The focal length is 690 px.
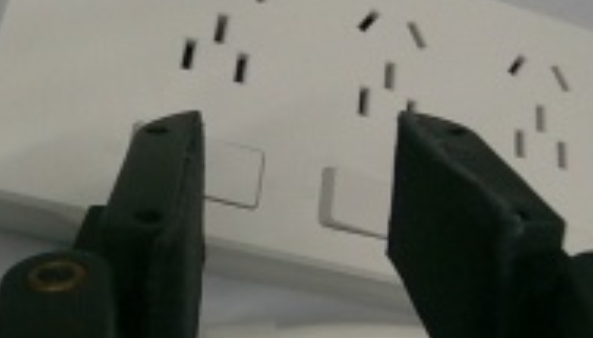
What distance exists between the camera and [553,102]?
18.7 centimetres

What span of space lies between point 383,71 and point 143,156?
92mm

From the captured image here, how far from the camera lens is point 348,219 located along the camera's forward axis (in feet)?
0.500

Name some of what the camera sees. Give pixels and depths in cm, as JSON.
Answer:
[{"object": "strip", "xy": [468, 71], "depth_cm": 18.1}]

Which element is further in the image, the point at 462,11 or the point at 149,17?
the point at 462,11

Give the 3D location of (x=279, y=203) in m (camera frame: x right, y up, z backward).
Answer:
(-0.004, -0.008, -0.150)

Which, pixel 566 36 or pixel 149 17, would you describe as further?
pixel 566 36

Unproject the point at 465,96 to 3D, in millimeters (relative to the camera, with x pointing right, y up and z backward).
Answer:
(43, 19, -177)

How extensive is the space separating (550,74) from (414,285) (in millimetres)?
111

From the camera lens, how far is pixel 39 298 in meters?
0.068

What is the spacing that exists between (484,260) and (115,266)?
1.69 inches

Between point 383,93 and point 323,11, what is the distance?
0.026 metres

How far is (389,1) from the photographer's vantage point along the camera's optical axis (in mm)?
181

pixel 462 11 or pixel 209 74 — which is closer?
pixel 209 74

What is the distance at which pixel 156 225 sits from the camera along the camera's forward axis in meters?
0.078

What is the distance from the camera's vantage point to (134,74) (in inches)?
5.94

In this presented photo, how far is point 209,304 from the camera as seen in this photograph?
0.535 feet

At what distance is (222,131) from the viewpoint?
0.153 meters
